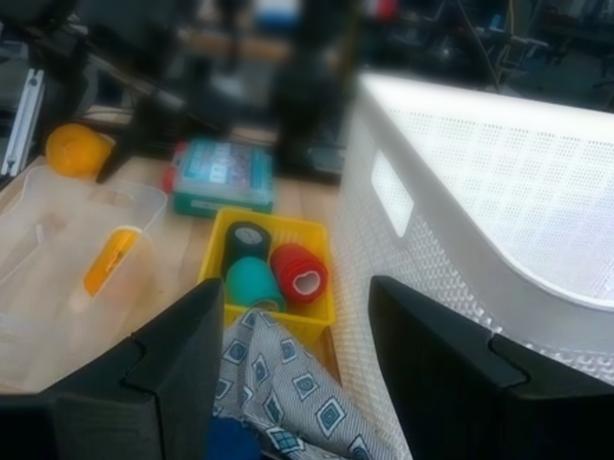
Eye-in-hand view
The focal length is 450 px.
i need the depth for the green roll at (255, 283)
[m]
0.396
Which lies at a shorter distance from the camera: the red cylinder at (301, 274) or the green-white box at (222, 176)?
red cylinder
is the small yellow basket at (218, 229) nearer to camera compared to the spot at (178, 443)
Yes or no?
no
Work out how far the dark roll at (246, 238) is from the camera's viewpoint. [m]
0.438
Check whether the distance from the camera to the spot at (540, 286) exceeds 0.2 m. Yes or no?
no
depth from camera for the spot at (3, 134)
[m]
0.632
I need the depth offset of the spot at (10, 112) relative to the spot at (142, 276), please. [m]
0.207
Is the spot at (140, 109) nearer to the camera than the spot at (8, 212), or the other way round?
spot at (140, 109)
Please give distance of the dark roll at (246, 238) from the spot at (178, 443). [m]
0.376
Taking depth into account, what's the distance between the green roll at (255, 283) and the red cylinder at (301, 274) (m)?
0.042
